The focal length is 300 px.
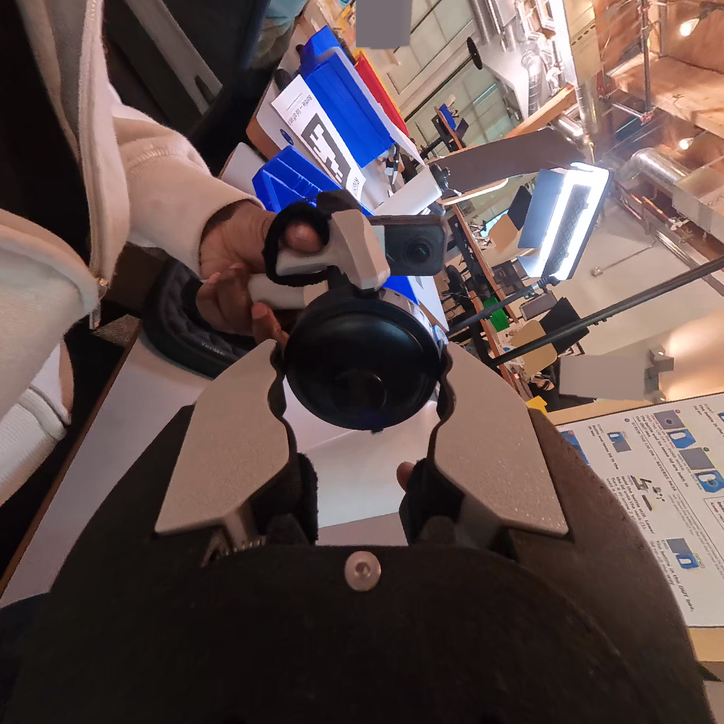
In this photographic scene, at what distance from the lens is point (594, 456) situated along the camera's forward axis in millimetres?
512

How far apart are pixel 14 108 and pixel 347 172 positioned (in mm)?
826

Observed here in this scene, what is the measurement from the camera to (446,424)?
0.08 metres

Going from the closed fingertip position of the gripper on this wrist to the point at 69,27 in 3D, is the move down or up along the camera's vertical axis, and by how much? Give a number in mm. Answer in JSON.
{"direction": "up", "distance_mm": 134}

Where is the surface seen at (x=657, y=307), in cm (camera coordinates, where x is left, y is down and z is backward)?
(-400.4, -74.4, -411.6)

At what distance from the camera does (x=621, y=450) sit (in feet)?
1.64

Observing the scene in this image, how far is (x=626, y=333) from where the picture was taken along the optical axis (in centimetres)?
424.1

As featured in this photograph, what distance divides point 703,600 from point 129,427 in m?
0.68

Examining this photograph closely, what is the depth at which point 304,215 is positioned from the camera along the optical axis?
146 mm

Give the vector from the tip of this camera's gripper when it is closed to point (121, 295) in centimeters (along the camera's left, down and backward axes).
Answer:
(24.0, -5.8, -16.0)

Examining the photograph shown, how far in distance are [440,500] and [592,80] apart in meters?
5.83

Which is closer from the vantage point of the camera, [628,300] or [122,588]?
[122,588]

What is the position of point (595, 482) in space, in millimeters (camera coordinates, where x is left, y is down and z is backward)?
(-54, 28, -70)

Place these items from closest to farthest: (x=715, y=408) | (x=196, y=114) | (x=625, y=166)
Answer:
(x=715, y=408) < (x=196, y=114) < (x=625, y=166)

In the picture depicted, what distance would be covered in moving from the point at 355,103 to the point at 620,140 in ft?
18.01

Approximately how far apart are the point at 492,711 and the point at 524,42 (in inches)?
291.56

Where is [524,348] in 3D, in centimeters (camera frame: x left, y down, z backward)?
(-89.1, -7.3, -166.3)

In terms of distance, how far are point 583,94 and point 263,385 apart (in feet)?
19.21

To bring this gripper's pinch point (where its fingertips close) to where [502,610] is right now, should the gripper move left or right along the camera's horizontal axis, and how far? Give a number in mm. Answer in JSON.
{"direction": "right", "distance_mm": 23}

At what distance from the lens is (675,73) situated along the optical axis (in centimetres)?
334.5

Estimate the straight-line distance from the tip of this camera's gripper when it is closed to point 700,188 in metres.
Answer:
4.55

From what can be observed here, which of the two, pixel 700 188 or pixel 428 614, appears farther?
pixel 700 188

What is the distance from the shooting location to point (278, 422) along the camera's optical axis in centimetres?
8.3

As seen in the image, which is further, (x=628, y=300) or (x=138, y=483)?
(x=628, y=300)

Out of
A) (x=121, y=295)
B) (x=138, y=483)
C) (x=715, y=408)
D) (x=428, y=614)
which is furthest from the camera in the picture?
(x=715, y=408)

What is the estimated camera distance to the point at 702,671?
9.469 ft

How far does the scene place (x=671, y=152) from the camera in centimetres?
389.7
